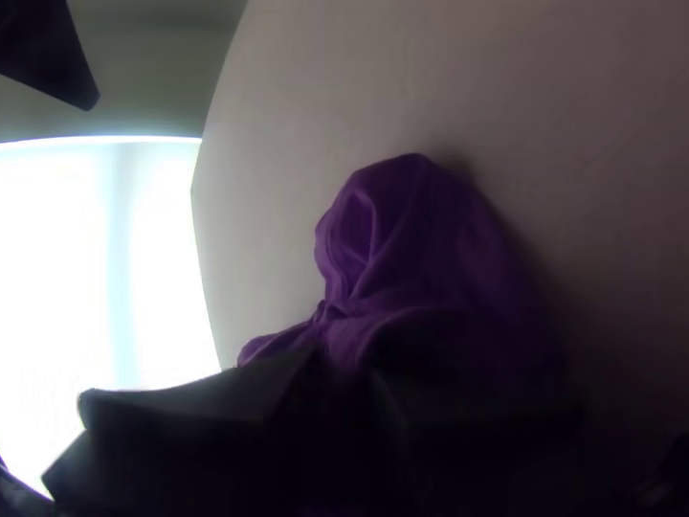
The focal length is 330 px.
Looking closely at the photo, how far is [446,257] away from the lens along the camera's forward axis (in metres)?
0.096

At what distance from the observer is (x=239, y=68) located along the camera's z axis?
0.909 feet

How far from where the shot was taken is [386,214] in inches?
4.03

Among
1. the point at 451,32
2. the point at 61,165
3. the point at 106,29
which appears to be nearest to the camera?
the point at 451,32

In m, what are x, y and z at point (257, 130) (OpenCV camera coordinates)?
(-0.066, -0.099, 0.236)

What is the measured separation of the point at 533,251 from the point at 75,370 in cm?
64.3

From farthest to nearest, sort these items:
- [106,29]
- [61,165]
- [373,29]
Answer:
[106,29] > [61,165] > [373,29]

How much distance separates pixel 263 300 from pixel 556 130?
0.217m

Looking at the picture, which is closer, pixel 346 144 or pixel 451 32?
pixel 451 32

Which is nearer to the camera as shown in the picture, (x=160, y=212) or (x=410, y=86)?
(x=410, y=86)

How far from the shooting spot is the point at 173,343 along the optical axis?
53.4 cm

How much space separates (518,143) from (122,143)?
35.62 inches

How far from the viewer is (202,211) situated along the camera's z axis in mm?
403

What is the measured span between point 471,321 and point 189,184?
79.2cm

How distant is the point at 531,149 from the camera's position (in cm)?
8.0

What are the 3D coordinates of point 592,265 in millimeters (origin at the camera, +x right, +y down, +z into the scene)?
(65, 1, 68)

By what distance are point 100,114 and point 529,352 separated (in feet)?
3.461

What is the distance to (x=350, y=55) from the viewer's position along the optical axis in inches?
5.57

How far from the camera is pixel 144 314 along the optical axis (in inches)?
20.91

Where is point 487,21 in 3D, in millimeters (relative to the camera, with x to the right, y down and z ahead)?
(49, -80, 82)

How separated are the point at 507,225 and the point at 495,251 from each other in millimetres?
11

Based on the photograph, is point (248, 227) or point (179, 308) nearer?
point (248, 227)

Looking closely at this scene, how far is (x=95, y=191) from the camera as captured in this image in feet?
1.917
